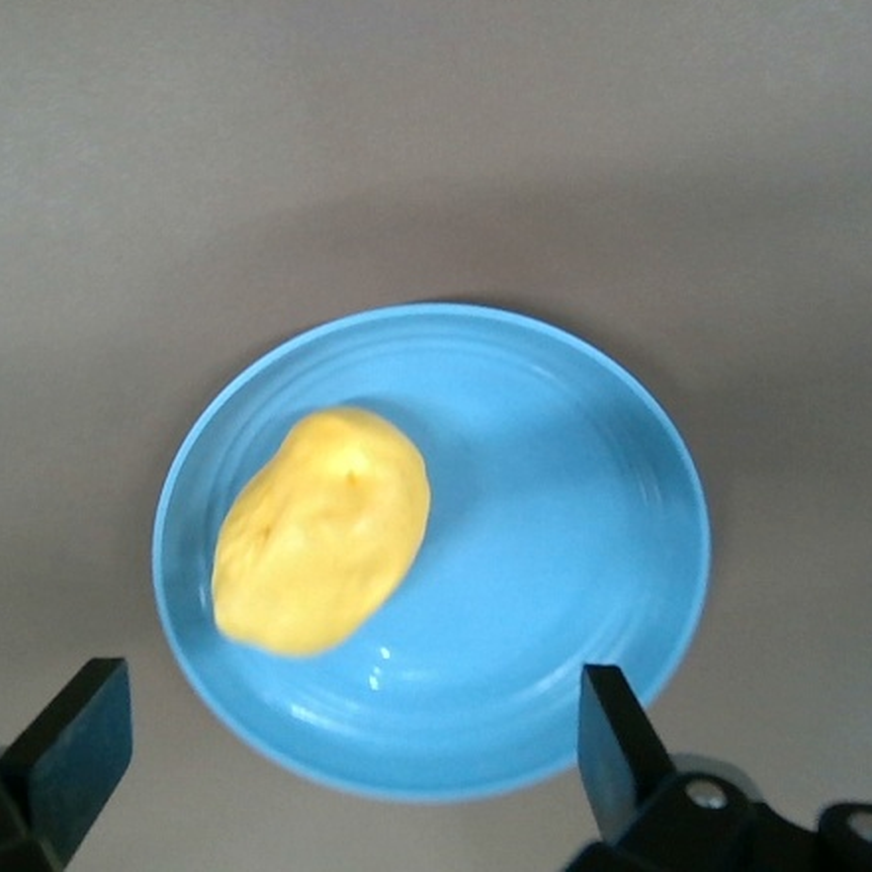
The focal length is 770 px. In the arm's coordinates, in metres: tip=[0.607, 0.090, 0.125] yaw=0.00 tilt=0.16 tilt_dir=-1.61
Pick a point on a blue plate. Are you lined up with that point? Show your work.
Blue plate: at (562, 556)
Spot straight below the gripper: (376, 521)
Gap right in the image ~ 0.068 m
Gap up in the image ~ -0.035 m
Image right, in the arm's axes = (cos(yaw), sin(yaw)) = (cos(0.00), sin(0.00)) = (1.000, 0.000)
Image up, in the arm's axes = (-sin(yaw), cos(yaw)) = (0.000, 1.000)
Move = gap right * image right + gap up * image up = 0.068 * (1.000, 0.000) + (-0.035) * (0.000, 1.000) = (0.068, -0.035) m
New position = tip + move = (0.607, 0.090) + (0.068, -0.035) = (0.675, 0.055) m
Distance to move = sqrt(0.068**2 + (-0.035)**2) = 0.076 m
Lined up (within 0.02 m)? 0.076 >= 0.02, so no
